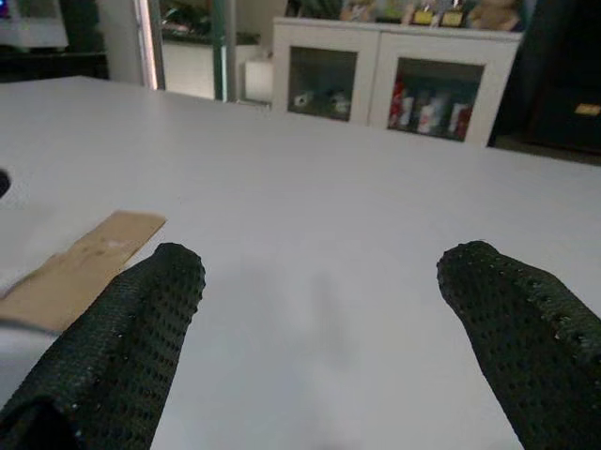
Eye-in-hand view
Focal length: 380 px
How far does the cardboard scrap at pixel (81, 266) sit from point (276, 56)? -> My estimate is 99.9 centimetres.
For this image, determine the depth of the cardboard scrap at pixel (81, 266). -> That's 28.1 centimetres.
How long would a straight line from point (445, 33) to point (276, 301) be? -> It comes to 91.9 centimetres.
Which is nearest the camera out of point (445, 33) and point (295, 348)? -> Pretty sure it's point (295, 348).
Is point (276, 56) nearer to the camera than point (276, 301), or the other way round? -> Point (276, 301) is closest.
What is the depth value of point (130, 328)? -> About 6.7 centimetres.
How far do you reckon point (295, 348) is from point (130, 328)? -> It's about 16.7 centimetres.
Tell me the distance between the camera and point (530, 280). -> I'd estimate 7.5 centimetres.
